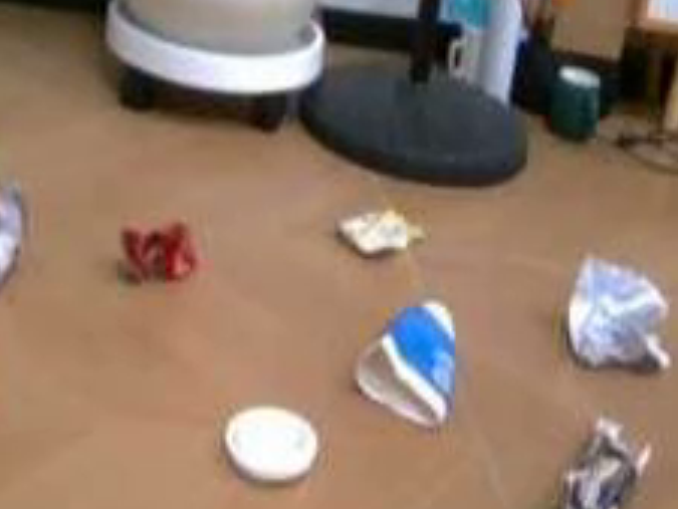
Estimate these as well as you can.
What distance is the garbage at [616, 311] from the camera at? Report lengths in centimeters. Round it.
122cm from the camera.
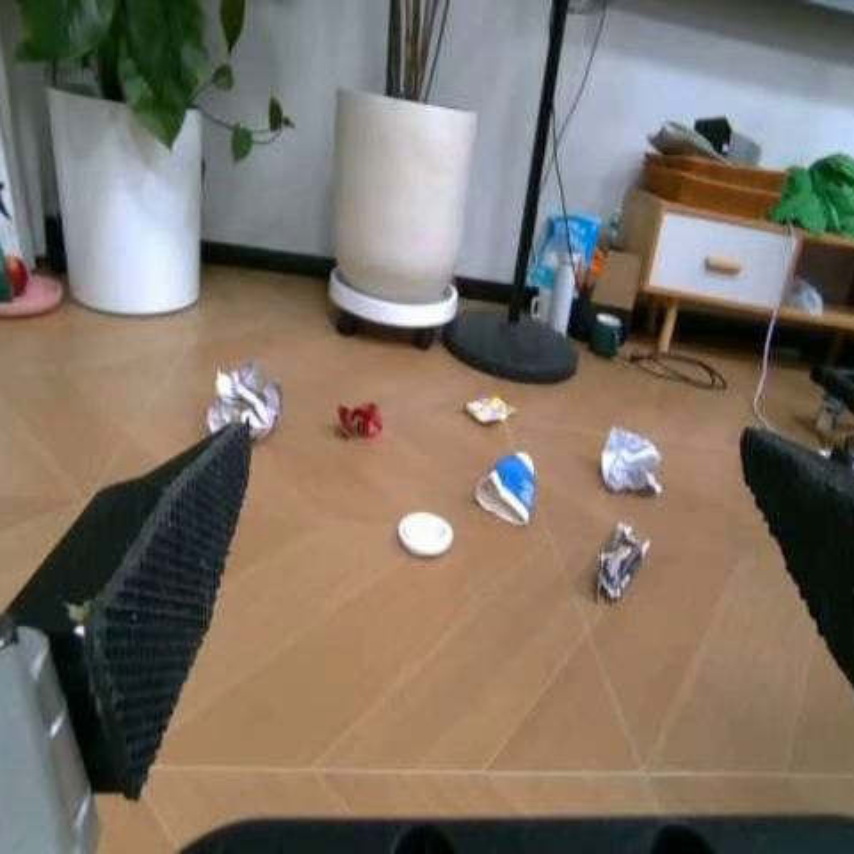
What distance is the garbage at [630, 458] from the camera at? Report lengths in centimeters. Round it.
122cm from the camera.
